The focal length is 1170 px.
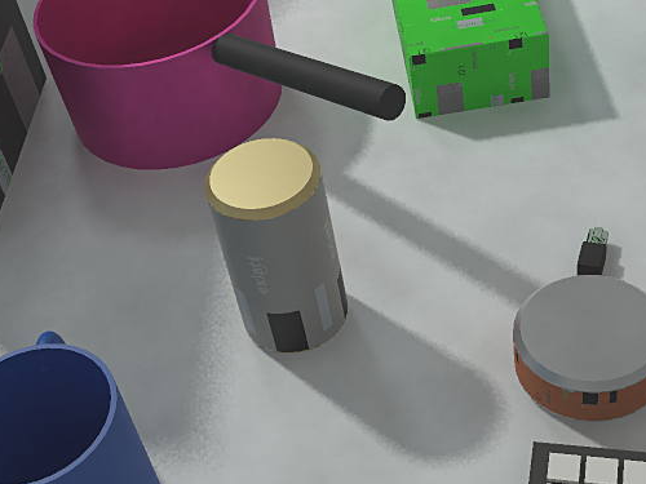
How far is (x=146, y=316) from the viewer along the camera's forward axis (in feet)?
2.468

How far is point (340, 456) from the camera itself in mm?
655

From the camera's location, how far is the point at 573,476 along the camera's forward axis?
0.604 metres

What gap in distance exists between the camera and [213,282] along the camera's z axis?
76.5cm

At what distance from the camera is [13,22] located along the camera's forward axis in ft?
2.939

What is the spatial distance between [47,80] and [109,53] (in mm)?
57

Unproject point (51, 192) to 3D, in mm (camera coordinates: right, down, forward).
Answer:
(-199, -36, 854)

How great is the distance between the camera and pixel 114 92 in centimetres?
80.4

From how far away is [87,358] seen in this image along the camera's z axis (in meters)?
0.598

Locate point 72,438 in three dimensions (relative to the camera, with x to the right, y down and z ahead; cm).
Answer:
(-14.1, 11.1, 66.0)

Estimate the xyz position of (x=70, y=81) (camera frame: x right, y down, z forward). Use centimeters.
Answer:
(-17.7, -11.2, 82.0)

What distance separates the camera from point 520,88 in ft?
2.749

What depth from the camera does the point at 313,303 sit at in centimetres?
68.3

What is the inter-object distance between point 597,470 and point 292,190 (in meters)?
0.217
